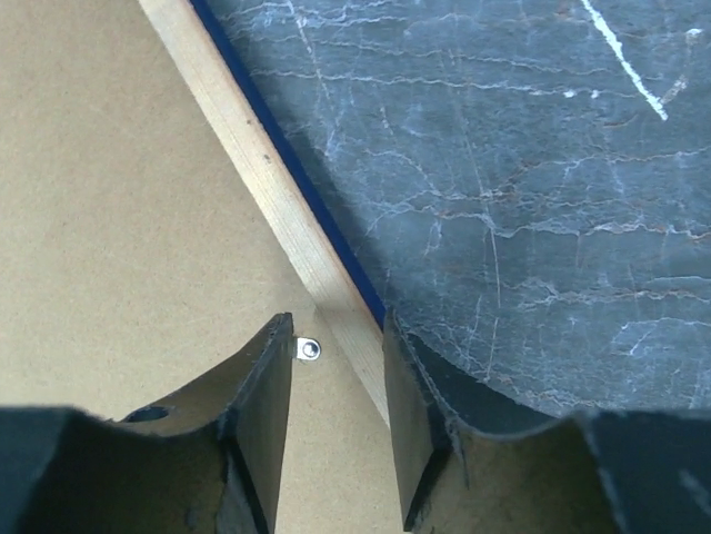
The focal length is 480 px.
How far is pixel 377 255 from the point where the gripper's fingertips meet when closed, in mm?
31

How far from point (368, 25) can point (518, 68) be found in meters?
0.050

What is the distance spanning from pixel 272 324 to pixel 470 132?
87 millimetres

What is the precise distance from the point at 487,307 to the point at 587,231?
3.9cm

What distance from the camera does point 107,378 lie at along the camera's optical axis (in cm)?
18.8

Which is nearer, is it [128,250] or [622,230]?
[622,230]

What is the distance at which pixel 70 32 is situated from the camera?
0.168m

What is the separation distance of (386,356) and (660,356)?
8.7cm

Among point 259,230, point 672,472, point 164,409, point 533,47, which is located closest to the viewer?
point 672,472

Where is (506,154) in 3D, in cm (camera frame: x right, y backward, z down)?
(4.8, -15.3, -3.6)

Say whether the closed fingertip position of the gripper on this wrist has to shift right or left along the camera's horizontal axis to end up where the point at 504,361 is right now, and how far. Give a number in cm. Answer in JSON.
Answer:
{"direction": "right", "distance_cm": 5.6}

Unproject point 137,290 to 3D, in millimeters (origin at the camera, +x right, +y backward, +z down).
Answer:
(-83, -179, 9)

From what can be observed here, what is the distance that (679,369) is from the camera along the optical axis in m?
0.152

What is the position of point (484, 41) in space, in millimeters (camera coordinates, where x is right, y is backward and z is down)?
(40, -149, -70)

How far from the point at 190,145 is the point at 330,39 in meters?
0.060

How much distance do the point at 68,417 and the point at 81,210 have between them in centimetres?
17.0

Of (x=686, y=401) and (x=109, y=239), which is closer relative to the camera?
(x=686, y=401)

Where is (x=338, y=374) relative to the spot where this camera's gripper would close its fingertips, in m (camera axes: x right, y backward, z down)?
(-0.001, -0.022, 0.021)

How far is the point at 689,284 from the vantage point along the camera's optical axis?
148 millimetres

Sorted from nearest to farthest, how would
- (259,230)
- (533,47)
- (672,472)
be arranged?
1. (672,472)
2. (533,47)
3. (259,230)

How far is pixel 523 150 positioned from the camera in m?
0.152

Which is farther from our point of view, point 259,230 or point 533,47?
point 259,230

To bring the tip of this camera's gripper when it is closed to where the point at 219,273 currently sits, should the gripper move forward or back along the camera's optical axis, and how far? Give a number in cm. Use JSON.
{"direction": "forward", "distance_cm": 2.3}

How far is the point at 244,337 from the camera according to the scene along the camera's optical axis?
0.578 ft

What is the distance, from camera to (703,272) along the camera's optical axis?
0.481 ft

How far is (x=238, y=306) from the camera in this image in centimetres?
17.3

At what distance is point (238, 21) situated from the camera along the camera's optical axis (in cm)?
16.5
